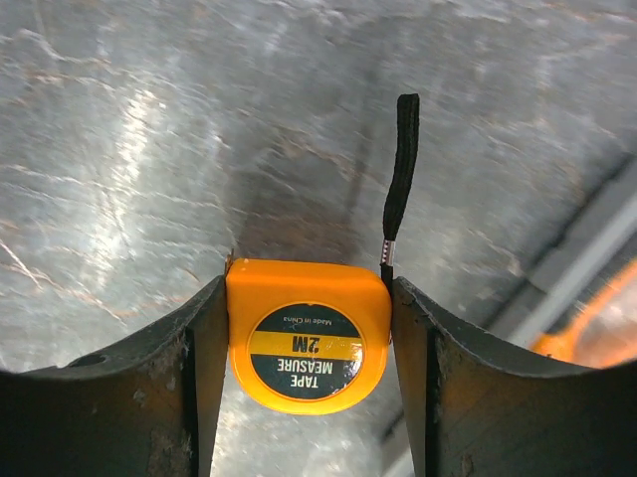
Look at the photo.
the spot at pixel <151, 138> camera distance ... 13.9 centimetres.
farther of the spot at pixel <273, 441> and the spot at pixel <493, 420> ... The spot at pixel <273, 441>.
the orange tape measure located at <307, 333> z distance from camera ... 13.7 centimetres.
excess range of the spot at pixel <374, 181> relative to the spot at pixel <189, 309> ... 4.7 centimetres.
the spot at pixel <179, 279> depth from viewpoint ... 15.8 centimetres.
